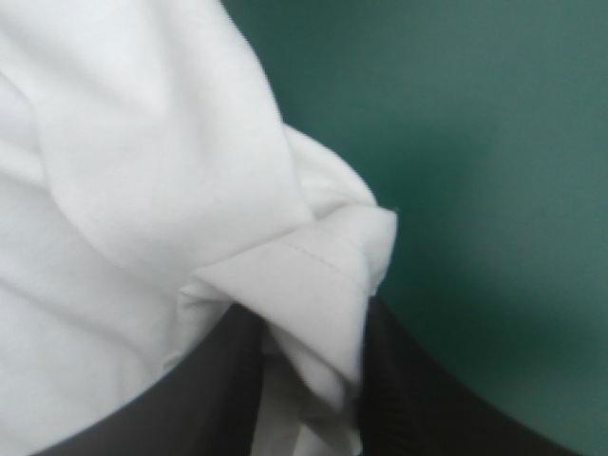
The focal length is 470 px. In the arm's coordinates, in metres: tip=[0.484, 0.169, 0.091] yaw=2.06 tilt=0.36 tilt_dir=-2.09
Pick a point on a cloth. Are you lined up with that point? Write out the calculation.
Cloth: at (163, 199)
Where the gripper would land: (308, 329)
Gap right in the picture ≈ -0.033 m
Gap up in the picture ≈ 0.034 m
Picture right, in the arm's axes = (cos(yaw), sin(yaw)) = (cos(2.06), sin(2.06)) = (-0.470, 0.883)
Picture up, in the arm's axes = (-sin(yaw), cos(yaw)) = (-0.883, -0.470)
Move = gap right × picture right + gap up × picture up = -0.033 × (-0.470, 0.883) + 0.034 × (-0.883, -0.470) = (-0.015, -0.045) m
Goal = tip + move = (0.484, 0.169) + (-0.015, -0.045) = (0.469, 0.124) m
Distance to move = √((-0.015)² + (-0.045)²) = 0.047 m
Lined up (within 0.02 m)? 0.047 ≥ 0.02, so no
